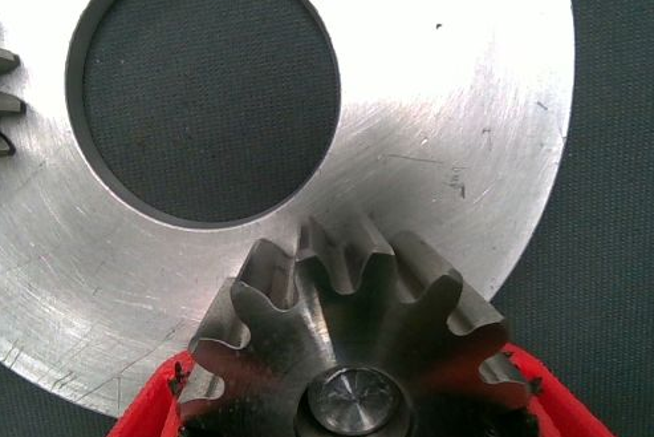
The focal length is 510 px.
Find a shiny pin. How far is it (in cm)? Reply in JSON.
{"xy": [353, 404], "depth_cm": 7.4}
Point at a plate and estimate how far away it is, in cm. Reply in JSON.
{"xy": [453, 114], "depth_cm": 9.8}
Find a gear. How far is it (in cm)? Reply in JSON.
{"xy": [353, 339], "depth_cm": 6.9}
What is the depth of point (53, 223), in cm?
10.2
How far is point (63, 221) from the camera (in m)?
0.102
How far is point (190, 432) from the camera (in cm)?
7.3
